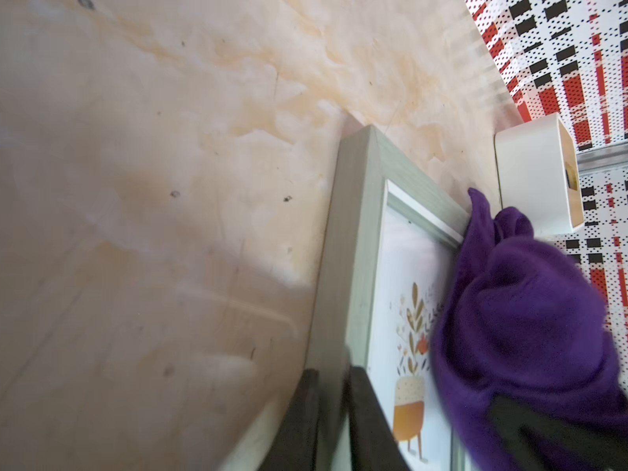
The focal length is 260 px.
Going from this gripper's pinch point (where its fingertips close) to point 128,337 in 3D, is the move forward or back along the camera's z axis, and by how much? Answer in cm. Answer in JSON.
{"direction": "back", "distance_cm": 2.2}

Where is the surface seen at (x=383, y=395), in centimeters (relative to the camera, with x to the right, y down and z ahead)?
(3.3, 7.1, 12.4)

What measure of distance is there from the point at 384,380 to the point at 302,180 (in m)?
0.097

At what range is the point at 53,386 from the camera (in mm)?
63

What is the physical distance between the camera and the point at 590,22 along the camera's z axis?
0.348 meters

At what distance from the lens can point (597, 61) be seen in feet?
1.284

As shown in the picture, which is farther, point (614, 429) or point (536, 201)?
point (536, 201)

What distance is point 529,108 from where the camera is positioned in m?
0.490

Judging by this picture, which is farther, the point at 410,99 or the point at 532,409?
the point at 410,99

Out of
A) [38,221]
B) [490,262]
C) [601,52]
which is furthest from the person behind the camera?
[601,52]

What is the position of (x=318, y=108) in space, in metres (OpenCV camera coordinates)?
(0.002, -0.057, 0.125)

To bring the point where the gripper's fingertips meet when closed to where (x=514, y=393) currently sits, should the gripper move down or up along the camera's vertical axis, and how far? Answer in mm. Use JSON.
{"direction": "down", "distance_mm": 23}

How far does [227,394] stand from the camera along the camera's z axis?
0.288 ft

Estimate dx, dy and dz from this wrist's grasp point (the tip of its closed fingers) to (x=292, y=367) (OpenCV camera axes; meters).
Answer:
(-0.014, -0.001, 0.008)

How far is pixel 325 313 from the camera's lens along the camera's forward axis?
106mm

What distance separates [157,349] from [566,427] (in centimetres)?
16.5

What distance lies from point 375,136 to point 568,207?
0.289 m

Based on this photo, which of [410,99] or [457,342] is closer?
[457,342]

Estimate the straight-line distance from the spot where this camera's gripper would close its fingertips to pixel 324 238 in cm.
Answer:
5.3

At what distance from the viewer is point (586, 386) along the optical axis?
108 mm

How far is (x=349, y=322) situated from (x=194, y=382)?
0.053m

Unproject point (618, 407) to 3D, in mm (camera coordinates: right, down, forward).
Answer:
(131, 69, 106)

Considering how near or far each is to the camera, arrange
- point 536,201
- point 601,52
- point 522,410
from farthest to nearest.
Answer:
point 601,52, point 536,201, point 522,410

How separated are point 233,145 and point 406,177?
3.54 inches

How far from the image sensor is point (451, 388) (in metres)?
0.141

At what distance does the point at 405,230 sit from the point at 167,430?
12.8cm

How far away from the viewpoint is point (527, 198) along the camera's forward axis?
293 millimetres
